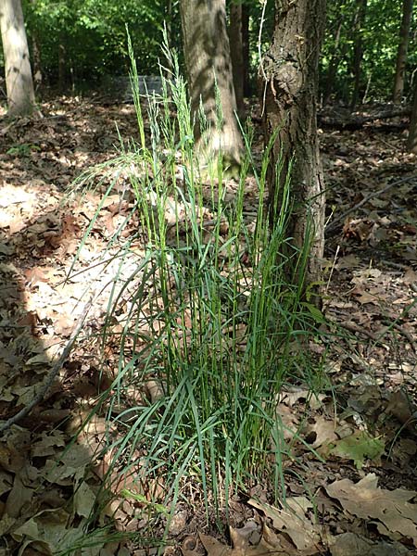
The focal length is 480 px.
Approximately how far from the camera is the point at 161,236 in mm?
1324

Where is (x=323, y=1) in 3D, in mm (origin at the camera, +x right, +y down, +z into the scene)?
(493, -1182, 2037)

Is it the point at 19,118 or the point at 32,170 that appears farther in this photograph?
the point at 19,118

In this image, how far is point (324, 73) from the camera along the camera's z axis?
13.1 m

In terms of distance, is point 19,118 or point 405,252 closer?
point 405,252

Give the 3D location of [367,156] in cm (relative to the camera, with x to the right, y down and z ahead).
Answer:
(179, -138, 538)

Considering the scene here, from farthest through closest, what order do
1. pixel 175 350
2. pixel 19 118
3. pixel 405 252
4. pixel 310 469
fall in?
pixel 19 118
pixel 405 252
pixel 310 469
pixel 175 350

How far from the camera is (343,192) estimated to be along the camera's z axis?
4180mm

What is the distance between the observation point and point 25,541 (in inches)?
60.0

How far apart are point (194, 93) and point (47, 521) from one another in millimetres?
3637

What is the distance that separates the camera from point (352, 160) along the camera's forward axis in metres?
5.22

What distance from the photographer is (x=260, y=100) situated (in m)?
2.23

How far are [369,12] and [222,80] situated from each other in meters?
6.85

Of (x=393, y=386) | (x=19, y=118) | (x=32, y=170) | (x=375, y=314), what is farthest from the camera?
(x=19, y=118)

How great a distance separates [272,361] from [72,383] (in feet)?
3.81

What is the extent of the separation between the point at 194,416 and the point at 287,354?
354 mm

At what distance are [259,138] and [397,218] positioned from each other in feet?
10.5

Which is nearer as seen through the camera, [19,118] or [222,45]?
[222,45]

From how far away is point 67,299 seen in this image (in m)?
2.98

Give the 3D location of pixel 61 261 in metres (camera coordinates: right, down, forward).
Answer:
(-1.06, -0.12, 3.44)

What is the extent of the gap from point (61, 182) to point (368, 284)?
10.8ft

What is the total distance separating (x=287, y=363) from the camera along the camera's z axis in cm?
151

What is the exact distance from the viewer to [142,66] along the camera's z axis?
1452 centimetres
